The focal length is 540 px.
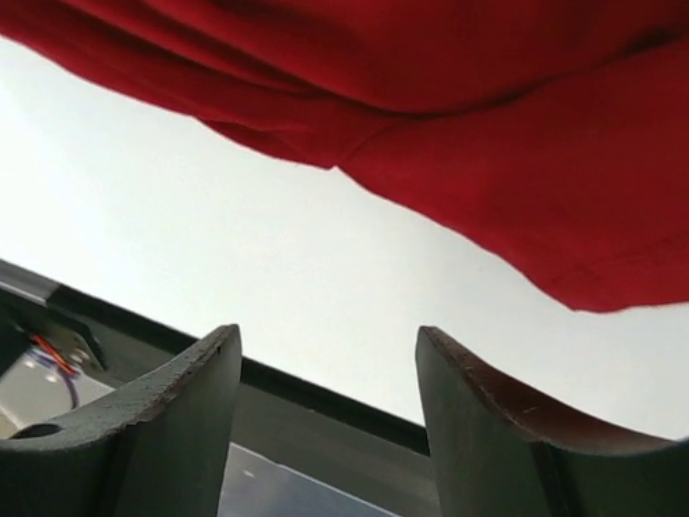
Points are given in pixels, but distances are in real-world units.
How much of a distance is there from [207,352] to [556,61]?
119 mm

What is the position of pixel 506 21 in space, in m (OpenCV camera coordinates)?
(0.043, -0.063, 0.145)

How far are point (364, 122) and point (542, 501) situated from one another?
5.75 inches

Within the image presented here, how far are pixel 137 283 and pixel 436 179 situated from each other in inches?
10.90

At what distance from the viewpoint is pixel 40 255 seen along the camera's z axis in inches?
17.09

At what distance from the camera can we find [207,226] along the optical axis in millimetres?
301

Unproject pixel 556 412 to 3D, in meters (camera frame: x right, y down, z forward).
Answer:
(0.032, 0.023, 0.082)

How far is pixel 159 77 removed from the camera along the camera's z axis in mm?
218

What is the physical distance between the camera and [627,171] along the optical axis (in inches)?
6.43

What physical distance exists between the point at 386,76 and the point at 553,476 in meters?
0.140

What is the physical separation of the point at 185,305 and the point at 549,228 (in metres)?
0.274

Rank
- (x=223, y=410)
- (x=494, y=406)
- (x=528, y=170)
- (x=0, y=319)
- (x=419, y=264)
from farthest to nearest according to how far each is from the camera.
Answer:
(x=0, y=319) > (x=419, y=264) > (x=528, y=170) > (x=223, y=410) > (x=494, y=406)

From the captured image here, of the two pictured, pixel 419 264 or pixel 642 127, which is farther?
pixel 419 264

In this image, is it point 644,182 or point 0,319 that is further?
point 0,319

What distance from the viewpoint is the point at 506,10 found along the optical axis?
14.3cm

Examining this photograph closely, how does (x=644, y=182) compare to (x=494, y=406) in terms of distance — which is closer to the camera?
(x=494, y=406)

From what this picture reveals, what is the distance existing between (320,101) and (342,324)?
157mm

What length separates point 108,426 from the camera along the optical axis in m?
0.072

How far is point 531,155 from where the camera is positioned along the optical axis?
6.82 inches

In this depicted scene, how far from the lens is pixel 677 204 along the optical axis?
0.164m

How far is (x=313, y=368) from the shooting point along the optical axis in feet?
1.220

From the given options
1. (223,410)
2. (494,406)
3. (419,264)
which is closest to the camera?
(494,406)

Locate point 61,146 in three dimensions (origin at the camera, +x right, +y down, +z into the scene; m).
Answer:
(-0.163, -0.064, 0.304)
